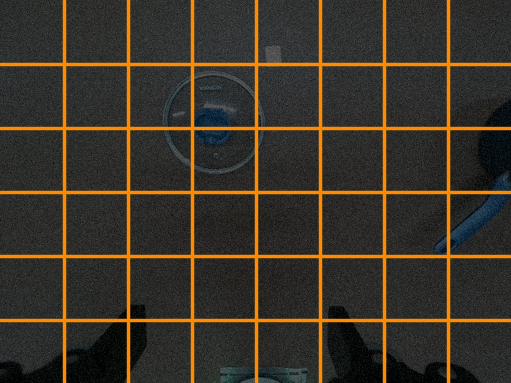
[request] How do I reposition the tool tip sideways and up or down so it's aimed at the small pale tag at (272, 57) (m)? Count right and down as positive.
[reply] [0.033, -0.255]
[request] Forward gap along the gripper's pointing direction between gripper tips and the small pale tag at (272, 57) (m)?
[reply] 0.357
